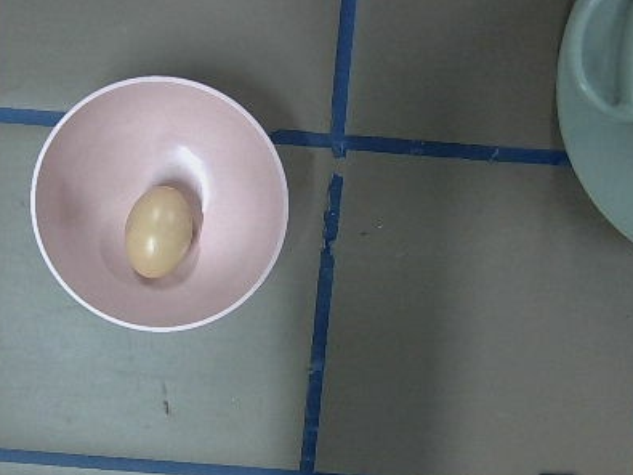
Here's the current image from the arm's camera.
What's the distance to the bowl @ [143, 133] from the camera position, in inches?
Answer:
The bowl @ [143, 133] sits about 19 inches away.
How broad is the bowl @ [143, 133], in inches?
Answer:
Roughly 6 inches.
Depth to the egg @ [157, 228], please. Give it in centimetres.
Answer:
46 centimetres, roughly.
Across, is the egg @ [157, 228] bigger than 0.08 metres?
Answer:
No.
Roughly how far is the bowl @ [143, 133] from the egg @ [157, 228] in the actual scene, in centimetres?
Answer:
That's roughly 7 centimetres.
